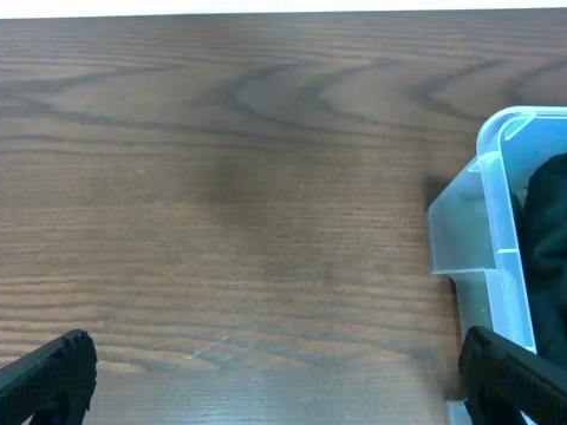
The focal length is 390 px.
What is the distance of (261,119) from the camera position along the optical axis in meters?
0.38

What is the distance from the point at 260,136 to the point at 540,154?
0.743ft

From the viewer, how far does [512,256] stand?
0.672 ft

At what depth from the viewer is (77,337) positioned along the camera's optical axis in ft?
0.29

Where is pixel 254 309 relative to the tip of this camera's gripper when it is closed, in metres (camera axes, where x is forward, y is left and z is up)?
(0.232, 0.020, -0.049)

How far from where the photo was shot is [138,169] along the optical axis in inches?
13.97

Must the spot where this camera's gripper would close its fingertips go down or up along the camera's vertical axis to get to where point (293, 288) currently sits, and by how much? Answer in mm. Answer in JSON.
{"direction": "down", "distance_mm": 32}

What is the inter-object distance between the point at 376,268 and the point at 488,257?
5.27 inches

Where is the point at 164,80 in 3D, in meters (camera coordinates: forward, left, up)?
(0.381, 0.120, 0.132)

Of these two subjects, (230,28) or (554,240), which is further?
(230,28)

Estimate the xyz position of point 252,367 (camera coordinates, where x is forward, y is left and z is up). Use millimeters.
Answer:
(314, 26, -128)

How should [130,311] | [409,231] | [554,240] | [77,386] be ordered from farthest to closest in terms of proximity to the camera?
[409,231] → [130,311] → [554,240] → [77,386]

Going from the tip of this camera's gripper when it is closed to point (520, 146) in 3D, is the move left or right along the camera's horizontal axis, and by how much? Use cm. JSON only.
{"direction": "right", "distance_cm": 16.2}

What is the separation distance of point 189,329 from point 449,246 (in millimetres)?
220

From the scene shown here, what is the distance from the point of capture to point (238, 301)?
328 mm

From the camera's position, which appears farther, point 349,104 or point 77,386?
point 349,104

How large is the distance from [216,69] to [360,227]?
0.21 metres

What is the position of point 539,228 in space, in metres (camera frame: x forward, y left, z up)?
(0.273, -0.179, -0.011)

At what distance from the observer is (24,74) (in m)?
0.38

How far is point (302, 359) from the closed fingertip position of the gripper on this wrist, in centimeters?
24.1

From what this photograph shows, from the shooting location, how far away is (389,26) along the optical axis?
0.41 metres

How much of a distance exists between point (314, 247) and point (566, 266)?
0.18 m

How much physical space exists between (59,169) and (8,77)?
0.391ft

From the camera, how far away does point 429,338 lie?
32.8 cm

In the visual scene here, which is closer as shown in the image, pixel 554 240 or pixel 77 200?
pixel 554 240

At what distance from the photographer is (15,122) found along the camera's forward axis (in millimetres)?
361

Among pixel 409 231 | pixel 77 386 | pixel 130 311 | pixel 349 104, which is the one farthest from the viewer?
pixel 349 104
